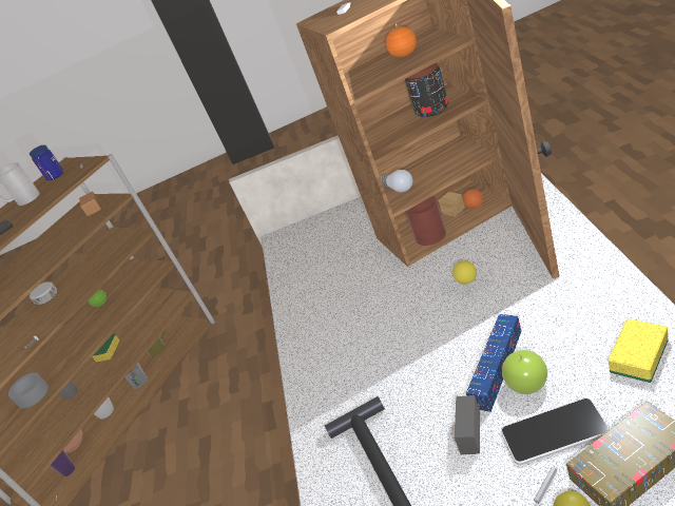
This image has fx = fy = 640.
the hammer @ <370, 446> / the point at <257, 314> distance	1.5 m
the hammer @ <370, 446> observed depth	1.1 m
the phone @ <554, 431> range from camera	1.0 m
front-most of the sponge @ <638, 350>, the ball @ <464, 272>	the sponge
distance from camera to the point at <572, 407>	1.0 m
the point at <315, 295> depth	1.5 m
